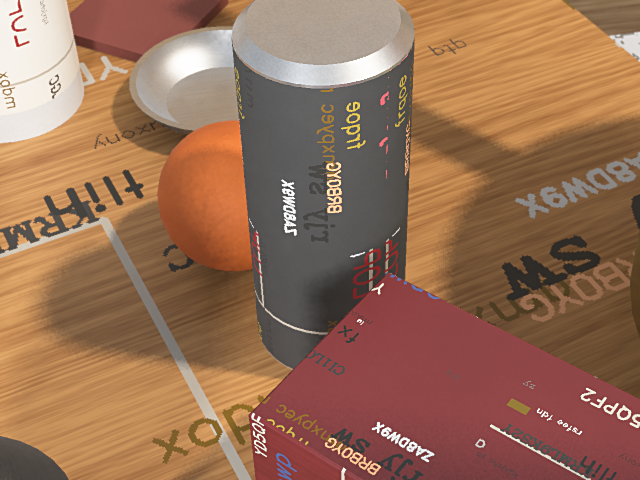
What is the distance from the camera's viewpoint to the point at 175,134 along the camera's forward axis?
511 millimetres

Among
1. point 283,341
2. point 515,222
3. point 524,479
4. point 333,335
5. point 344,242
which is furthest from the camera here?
point 515,222

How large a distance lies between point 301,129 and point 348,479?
10.0 cm

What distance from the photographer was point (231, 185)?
41.0 centimetres

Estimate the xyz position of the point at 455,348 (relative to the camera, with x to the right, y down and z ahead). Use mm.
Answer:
(37, 30, 316)

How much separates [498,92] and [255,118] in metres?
0.217

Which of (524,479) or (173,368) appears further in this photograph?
(173,368)

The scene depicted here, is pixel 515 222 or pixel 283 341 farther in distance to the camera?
pixel 515 222

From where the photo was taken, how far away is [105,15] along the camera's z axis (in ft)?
1.870

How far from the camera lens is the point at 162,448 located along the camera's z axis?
1.281 ft

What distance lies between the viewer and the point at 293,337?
39.5 centimetres

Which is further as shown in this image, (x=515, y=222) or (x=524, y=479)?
(x=515, y=222)

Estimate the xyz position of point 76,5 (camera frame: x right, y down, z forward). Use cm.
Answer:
(-12.3, -11.9, 58.8)

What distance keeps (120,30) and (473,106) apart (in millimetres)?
175

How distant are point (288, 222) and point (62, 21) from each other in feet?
0.633

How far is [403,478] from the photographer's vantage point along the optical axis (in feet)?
0.939

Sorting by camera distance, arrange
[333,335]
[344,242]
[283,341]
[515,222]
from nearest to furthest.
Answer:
[333,335] < [344,242] < [283,341] < [515,222]

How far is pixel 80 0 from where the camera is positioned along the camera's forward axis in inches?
23.26

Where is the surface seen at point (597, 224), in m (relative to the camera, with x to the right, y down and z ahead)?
(0.111, -0.006, 0.464)

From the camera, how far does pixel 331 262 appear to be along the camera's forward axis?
14.39 inches

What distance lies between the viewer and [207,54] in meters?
0.540

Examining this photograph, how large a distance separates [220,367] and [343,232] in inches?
3.41

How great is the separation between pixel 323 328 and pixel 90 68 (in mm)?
224
